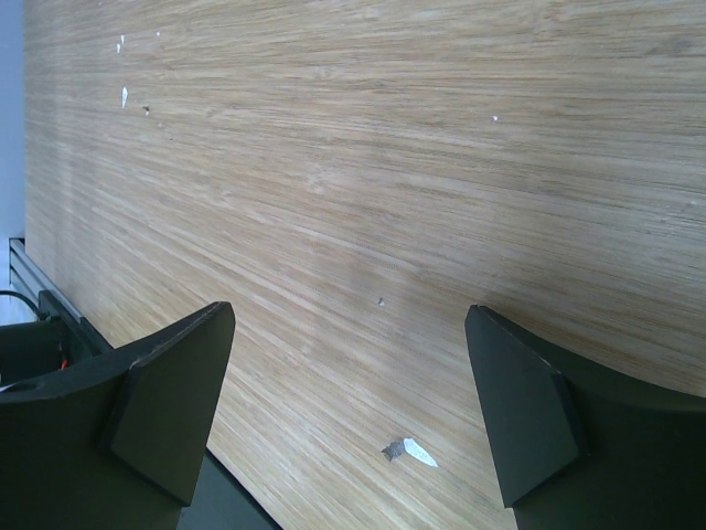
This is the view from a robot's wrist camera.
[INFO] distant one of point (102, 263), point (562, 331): point (102, 263)
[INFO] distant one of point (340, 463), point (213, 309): point (340, 463)
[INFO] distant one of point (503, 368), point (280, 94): point (280, 94)
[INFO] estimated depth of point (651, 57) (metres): 0.114
